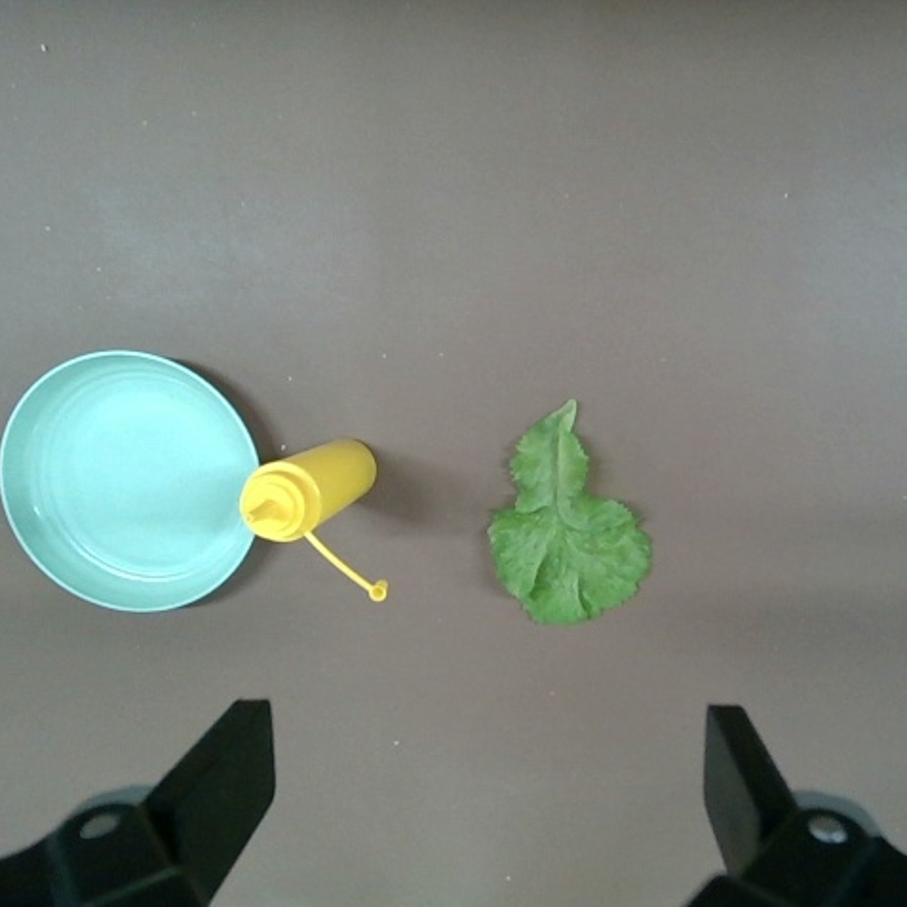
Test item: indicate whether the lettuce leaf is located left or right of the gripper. Right
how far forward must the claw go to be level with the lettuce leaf ~390 millimeters
